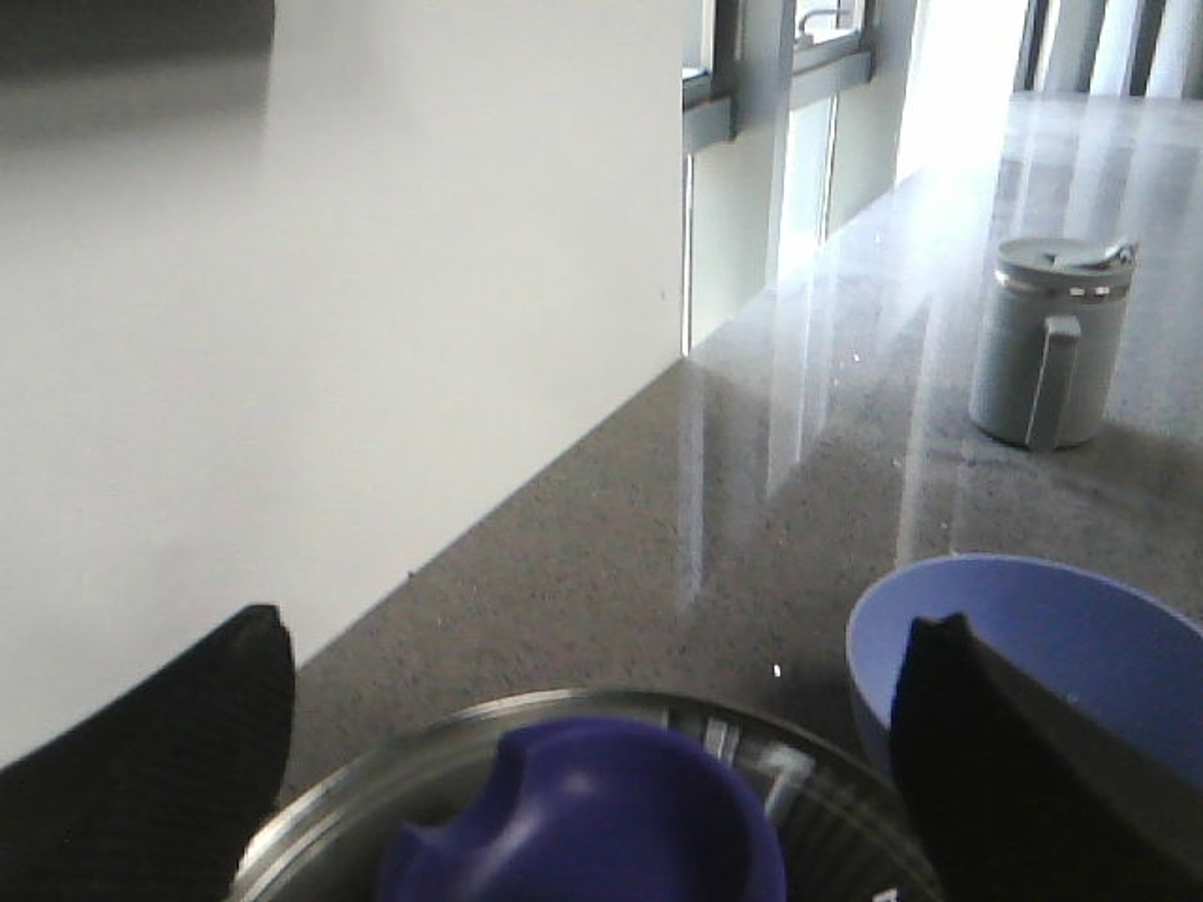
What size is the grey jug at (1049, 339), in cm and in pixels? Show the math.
Actual size ≈ 14.7 cm
Opposite edges: (1027, 446), (1070, 238)
Size in the image = √((1070 − 1027)² + (446 − 238)²) = 212 px
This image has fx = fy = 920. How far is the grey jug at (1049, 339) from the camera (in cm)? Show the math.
Depth = focal length × actual size ÷ size in the image = 920 × 14.7 ÷ 212 = 63.8 cm
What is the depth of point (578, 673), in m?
0.454
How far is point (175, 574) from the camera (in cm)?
38.2
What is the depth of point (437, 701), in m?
0.437
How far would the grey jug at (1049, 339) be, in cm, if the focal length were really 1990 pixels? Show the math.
Depth = focal length × actual size ÷ size in the image = 1990 × 14.7 ÷ 212 = 138.0 cm
